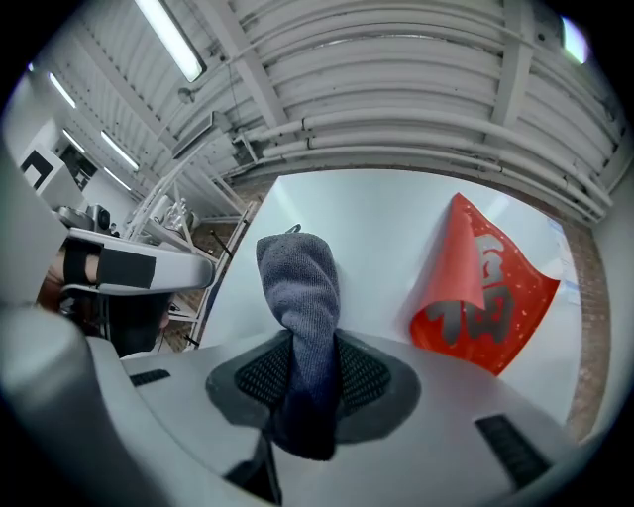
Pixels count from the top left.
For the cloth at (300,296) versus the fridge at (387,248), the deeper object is the fridge.
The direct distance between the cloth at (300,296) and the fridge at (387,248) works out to 8.8cm.
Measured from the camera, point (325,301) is 9.7cm away.
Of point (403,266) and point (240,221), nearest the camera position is point (403,266).
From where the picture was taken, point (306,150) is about 107.0cm away.
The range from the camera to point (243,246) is 18.6cm.
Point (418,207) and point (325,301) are 13.5cm apart.
